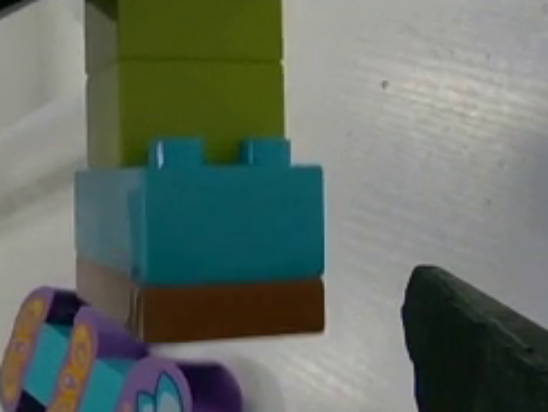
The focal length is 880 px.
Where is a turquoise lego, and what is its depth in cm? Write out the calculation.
Location: (180, 220)
Opposite edges: (199, 142), (199, 283)
Span in the image = 283 - 142 = 141 px
Real span: about 2.3 cm
Distance = focal length * real span / span in the image = 880 * 2.3 / 141 = 14.4 cm
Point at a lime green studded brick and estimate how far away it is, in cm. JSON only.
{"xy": [159, 7], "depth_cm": 15.2}
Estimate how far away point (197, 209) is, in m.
0.14
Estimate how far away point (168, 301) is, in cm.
14.0
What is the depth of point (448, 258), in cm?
30.2
